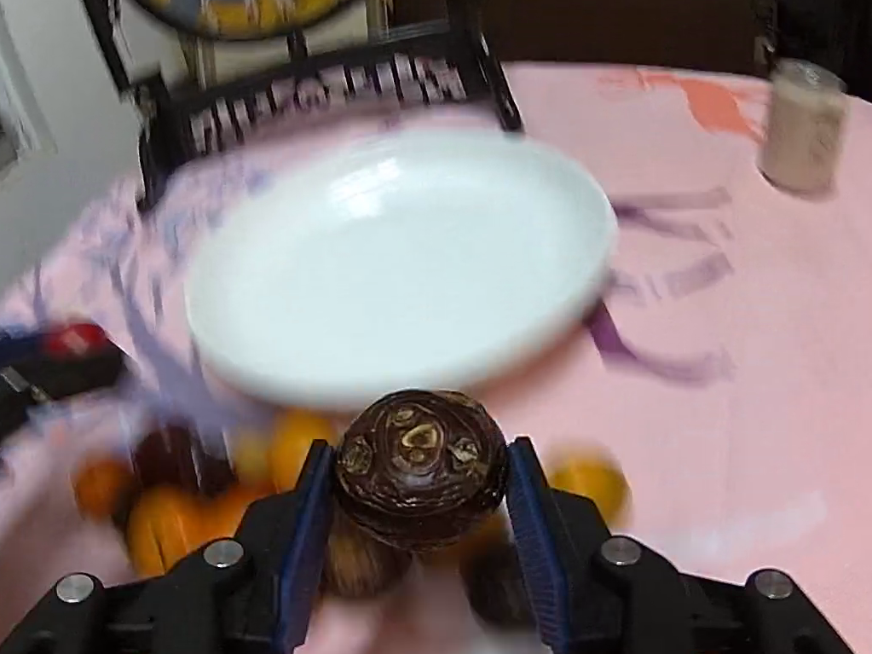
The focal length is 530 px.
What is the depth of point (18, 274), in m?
1.028
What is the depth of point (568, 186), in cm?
31.8
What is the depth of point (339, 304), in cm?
30.9
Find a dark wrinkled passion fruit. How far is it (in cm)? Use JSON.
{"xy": [420, 466], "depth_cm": 11.3}
